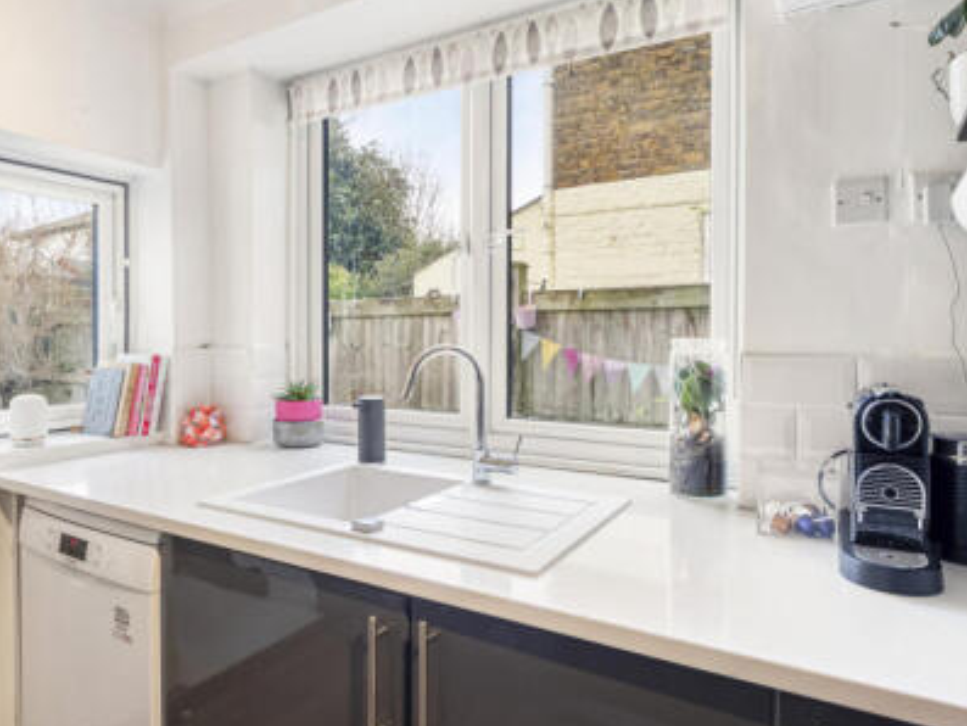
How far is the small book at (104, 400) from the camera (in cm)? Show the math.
Edges: (109, 363), (95, 435)
Physical span ≈ 24.2 cm
Apparent span = √((109 − 95)² + (435 − 363)²) = 73 px
Focal length ≈ 660 px
Distance = focal length × physical span / apparent span = 660 × 24.2 / 73 = 218.8 cm
